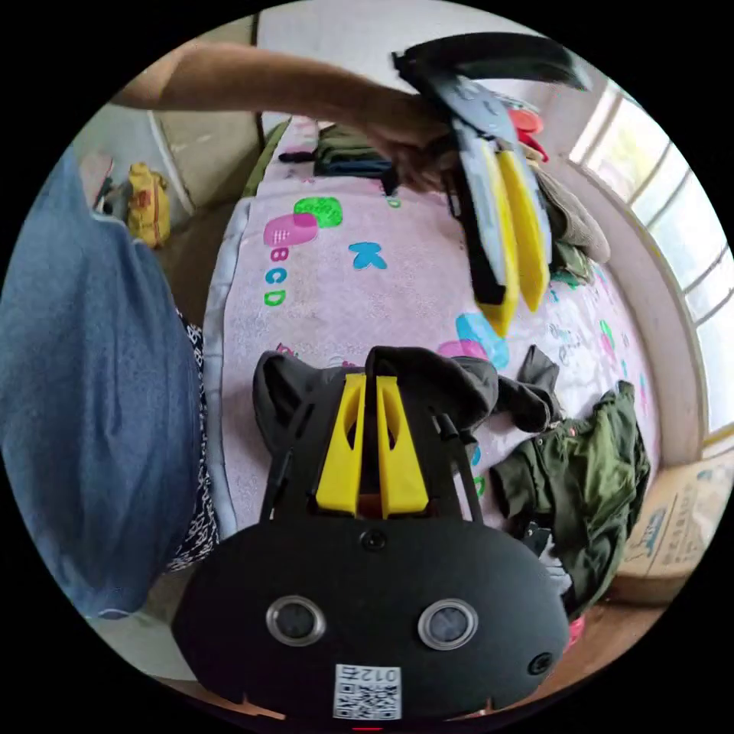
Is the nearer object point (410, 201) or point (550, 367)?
point (550, 367)

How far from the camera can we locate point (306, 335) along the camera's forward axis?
1.251ft

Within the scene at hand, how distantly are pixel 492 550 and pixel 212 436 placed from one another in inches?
16.00

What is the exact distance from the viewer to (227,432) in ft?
1.019

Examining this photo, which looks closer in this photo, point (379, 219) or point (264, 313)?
point (264, 313)

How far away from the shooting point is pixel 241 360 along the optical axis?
0.346 metres

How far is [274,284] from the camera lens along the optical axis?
1.305ft

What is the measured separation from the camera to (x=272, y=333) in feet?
1.215

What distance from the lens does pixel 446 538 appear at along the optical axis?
1.73 inches

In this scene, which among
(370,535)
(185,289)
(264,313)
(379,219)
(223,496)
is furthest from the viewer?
(185,289)

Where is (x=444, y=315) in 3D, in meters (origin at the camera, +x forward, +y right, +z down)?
(0.446, 0.165, -0.127)

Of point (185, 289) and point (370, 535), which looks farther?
point (185, 289)

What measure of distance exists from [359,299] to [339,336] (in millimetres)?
95

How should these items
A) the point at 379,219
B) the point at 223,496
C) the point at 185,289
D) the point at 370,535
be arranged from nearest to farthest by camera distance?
the point at 370,535, the point at 223,496, the point at 379,219, the point at 185,289

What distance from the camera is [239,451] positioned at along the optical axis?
0.306 metres

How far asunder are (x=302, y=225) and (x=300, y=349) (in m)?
0.346

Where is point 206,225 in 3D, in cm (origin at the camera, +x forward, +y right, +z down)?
(135.3, -150.6, -136.6)

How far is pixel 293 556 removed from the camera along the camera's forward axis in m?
0.040

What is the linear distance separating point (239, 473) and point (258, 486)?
0.128ft

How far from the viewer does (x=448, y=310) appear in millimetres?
452

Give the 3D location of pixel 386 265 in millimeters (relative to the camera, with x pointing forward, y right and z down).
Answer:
(458, 39, -247)

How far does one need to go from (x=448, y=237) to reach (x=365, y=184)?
1.108 feet

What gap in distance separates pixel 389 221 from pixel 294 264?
0.297 m
